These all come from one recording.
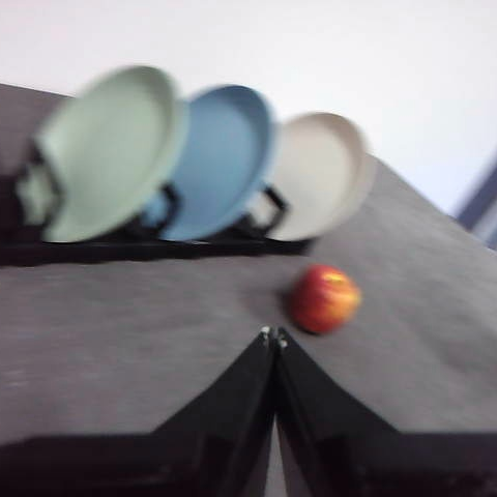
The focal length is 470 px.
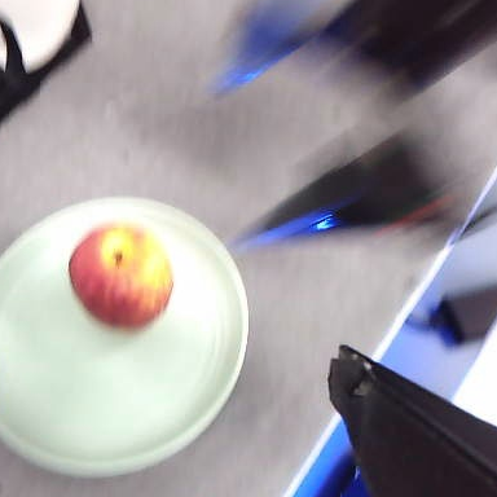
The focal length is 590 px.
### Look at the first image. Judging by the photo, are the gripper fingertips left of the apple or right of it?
left

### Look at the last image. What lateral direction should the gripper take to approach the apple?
left

